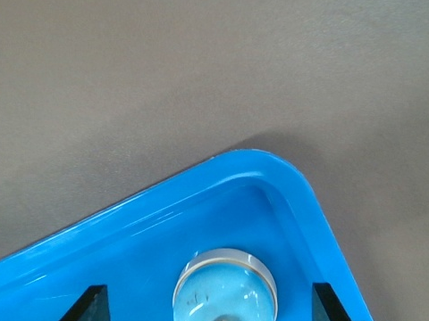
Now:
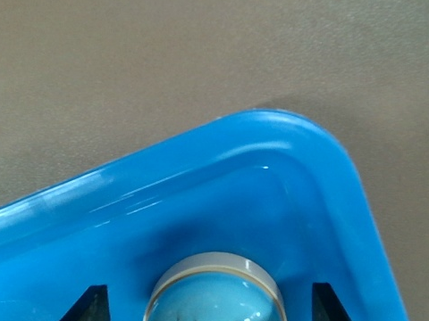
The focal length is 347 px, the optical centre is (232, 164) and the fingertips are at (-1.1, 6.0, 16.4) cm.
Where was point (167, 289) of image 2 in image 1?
[188, 275]
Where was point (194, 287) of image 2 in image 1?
[207, 274]
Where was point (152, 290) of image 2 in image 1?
[178, 277]
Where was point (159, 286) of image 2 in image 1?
[183, 273]
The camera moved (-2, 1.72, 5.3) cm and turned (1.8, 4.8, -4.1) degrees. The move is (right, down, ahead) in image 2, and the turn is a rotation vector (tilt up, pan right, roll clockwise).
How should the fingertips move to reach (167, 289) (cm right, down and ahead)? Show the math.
Same point in image 1: (188, 275)
Lens distortion: small
Without the rotation = (188, 275) rotated by (-1.8, -4.8, 4.1) degrees = (149, 284)
Parallax in x = 149 − 167 = -18 px
Pixels from centre = 149 − 232 = -83 px
Depth = (focal length × move right − pixels from centre × move ahead) ÷ parallax = (347 × (-2) − (-83) × 5.3) ÷ (-18) = (-694 − (-439.9)) ÷ (-18) = -254.1 ÷ (-18) = 14.1 cm
Right of the camera = (x − centre x) × depth ÷ focal length = (167 − 232) × 14.1 ÷ 347 = -2.6 cm
Down from the camera = (y − centre y) × depth ÷ focal length = (289 − 164) × 14.1 ÷ 347 = 5.1 cm
Offset = (right, down, depth) − fingertips = (-2.6, 5.1, 14.1) − (-1.1, 6.0, 16.4) = (-1.5, -0.9, -2.3) cm
Between the fingers? maybe
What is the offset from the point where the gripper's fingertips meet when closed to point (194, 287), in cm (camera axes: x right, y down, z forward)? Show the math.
Same point in image 1: (207, 274)
Lens distortion: small
Without the rotation = (207, 274) rotated by (-1.8, -4.8, 4.1) degrees = (169, 284)
Parallax in x = 169 − 194 = -25 px
Pixels from centre = 169 − 232 = -63 px
Depth = (focal length × move right − pixels from centre × move ahead) ÷ parallax = (347 × (-2) − (-63) × 5.3) ÷ (-25) = (-694 − (-333.9)) ÷ (-25) = -360.1 ÷ (-25) = 14.4 cm
Right of the camera = (x − centre x) × depth ÷ focal length = (194 − 232) × 14.4 ÷ 347 = -1.6 cm
Down from the camera = (y − centre y) × depth ÷ focal length = (287 − 164) × 14.4 ÷ 347 = 5.1 cm
Offset = (right, down, depth) − fingertips = (-1.6, 5.1, 14.4) − (-1.1, 6.0, 16.4) = (-0.5, -0.9, -2.0) cm
Between the fingers? maybe
